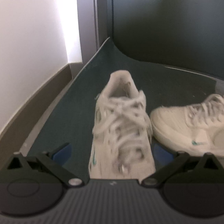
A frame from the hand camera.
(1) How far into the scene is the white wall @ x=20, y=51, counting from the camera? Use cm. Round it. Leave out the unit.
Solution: 23
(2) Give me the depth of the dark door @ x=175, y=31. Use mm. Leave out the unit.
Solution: 465
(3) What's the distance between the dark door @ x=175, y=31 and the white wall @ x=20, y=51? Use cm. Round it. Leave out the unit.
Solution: 62
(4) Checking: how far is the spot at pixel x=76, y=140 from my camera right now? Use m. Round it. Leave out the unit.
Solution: 0.27
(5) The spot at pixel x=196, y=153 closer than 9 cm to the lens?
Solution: no
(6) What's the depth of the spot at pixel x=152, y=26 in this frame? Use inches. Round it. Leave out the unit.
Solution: 19
